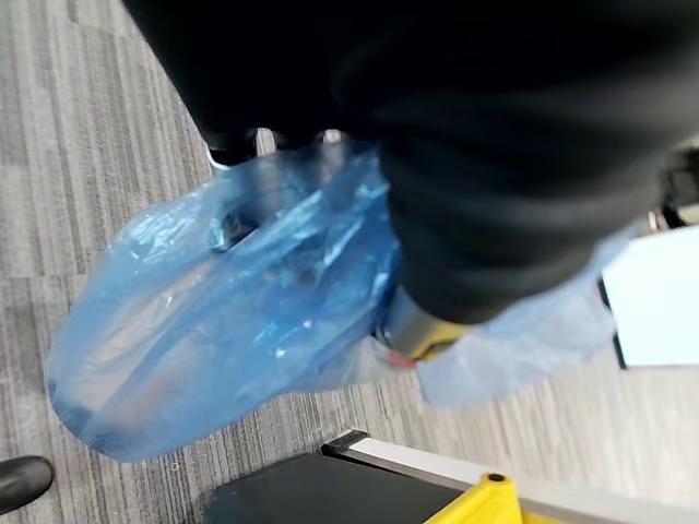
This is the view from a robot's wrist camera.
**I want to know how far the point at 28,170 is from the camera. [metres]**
0.505

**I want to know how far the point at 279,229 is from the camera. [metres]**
0.108

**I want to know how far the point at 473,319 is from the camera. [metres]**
0.081

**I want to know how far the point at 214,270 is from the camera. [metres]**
0.106

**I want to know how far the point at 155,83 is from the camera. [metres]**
0.618

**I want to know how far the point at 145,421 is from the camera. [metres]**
0.107

